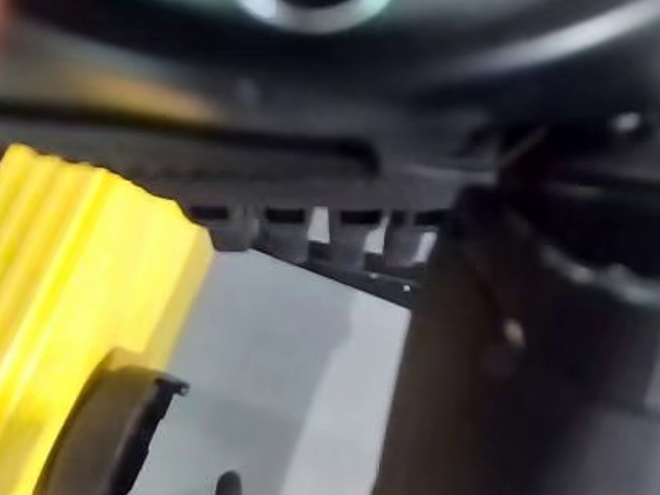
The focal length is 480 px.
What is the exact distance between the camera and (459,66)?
5.4 cm

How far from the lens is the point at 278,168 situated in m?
0.07

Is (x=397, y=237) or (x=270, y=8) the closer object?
(x=270, y=8)

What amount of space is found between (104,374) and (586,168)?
0.40 m

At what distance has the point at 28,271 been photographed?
0.797 feet

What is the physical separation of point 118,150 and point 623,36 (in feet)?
0.20

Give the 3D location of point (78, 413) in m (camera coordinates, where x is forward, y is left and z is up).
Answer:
(0.351, 0.187, -0.124)

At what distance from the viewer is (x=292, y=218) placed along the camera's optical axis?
0.328 ft

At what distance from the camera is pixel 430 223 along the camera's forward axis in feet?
0.33

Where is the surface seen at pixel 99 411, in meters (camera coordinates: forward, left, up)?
(0.349, 0.171, -0.122)

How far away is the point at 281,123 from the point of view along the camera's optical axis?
0.199ft

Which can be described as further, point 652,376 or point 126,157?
point 126,157

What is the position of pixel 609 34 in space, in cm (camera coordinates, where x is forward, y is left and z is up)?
(5.0, -2.8, 2.1)

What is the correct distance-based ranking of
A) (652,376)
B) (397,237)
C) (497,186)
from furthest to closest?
1. (397,237)
2. (497,186)
3. (652,376)

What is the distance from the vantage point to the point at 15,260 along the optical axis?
0.785 feet

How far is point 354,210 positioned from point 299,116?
0.03 m

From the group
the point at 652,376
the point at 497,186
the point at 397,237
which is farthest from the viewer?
the point at 397,237

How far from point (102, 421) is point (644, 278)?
377mm

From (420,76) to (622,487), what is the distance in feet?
0.15

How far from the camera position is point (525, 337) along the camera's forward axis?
1.83 inches

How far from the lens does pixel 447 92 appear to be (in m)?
0.06

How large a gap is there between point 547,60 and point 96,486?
14.70 inches
